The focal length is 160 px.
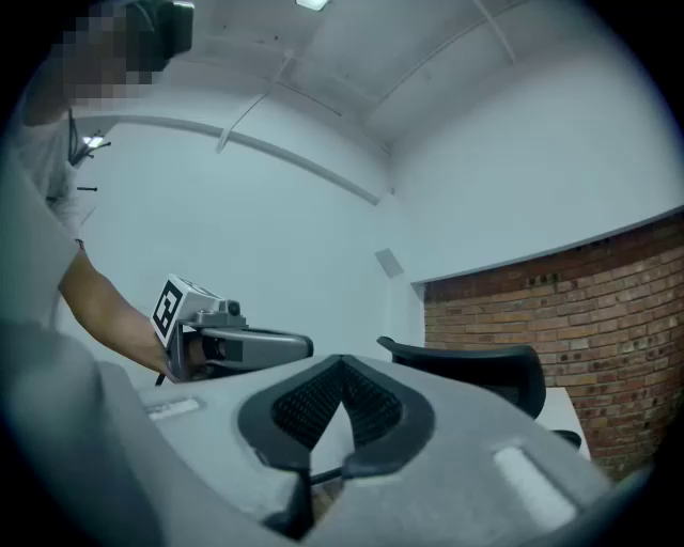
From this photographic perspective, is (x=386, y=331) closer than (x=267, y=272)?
No

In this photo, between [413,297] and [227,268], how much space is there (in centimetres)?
126.4

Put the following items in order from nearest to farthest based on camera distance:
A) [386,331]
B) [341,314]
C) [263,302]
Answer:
1. [263,302]
2. [341,314]
3. [386,331]

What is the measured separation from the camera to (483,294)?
855 mm

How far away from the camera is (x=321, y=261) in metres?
1.039

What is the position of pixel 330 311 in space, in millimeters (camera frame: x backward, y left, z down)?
(-995, 75, 247)

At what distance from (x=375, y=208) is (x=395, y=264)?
603mm

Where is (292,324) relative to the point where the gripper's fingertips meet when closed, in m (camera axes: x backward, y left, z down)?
(-0.743, 0.272, 0.236)

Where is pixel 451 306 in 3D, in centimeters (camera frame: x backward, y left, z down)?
(-103.7, -79.4, 24.8)

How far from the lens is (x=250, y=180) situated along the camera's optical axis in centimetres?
87.6

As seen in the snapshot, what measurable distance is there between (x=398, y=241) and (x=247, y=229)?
3.548 ft

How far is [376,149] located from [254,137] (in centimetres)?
140.4

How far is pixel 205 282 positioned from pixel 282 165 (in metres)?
0.947

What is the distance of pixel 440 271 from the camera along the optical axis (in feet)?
3.372

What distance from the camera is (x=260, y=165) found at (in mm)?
928

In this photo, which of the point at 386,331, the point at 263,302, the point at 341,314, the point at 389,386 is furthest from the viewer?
the point at 386,331

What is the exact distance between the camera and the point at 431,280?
1110mm

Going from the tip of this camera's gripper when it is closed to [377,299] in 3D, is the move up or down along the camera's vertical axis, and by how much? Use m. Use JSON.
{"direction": "down", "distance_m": 0.162}

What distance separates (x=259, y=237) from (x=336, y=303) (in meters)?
0.618

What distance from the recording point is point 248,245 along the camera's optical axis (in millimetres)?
812

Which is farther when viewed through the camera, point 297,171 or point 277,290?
point 297,171

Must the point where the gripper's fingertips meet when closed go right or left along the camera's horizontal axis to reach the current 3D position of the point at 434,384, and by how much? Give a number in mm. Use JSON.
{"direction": "right", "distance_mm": 53}

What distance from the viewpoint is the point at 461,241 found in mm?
942

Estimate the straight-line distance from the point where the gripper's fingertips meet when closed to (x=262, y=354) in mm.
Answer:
58

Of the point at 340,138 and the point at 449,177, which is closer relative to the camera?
the point at 449,177

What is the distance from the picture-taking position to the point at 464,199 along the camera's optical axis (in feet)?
3.113

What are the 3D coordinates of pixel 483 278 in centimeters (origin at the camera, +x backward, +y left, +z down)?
(-87.4, -93.7, 4.1)
